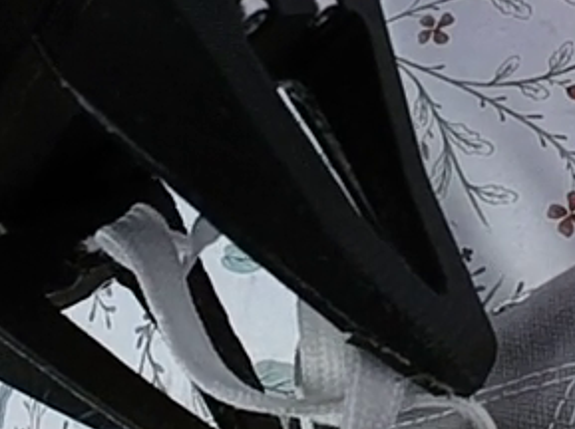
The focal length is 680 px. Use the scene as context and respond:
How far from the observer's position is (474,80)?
206mm

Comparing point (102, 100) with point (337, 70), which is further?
point (337, 70)

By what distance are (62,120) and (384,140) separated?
0.05 m

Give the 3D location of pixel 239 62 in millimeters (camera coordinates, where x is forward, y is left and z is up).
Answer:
(81, 6, 18)

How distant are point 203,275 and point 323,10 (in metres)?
0.07

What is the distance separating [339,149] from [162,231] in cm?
3.7

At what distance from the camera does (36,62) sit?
0.09 m

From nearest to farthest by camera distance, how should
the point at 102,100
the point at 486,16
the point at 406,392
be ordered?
1. the point at 102,100
2. the point at 406,392
3. the point at 486,16

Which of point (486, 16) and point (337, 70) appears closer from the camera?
point (337, 70)

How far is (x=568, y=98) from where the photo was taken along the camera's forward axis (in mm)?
187

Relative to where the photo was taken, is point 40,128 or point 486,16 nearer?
point 40,128

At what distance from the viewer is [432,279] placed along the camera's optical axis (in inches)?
4.12

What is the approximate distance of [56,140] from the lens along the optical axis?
0.355ft

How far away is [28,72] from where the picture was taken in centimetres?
8.7

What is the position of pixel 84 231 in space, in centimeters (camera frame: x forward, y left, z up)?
(13.4, 4.1, -0.4)

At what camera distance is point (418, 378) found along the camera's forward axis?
3.84 inches

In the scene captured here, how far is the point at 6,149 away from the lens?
0.10 metres

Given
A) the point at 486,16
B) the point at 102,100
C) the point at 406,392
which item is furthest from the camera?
the point at 486,16

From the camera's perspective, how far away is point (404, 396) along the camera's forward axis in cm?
10.4

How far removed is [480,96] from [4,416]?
0.23 m

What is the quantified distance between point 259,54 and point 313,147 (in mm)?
25

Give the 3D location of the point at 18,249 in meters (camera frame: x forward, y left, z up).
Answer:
(0.122, 0.051, -0.007)

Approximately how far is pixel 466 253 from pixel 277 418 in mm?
80
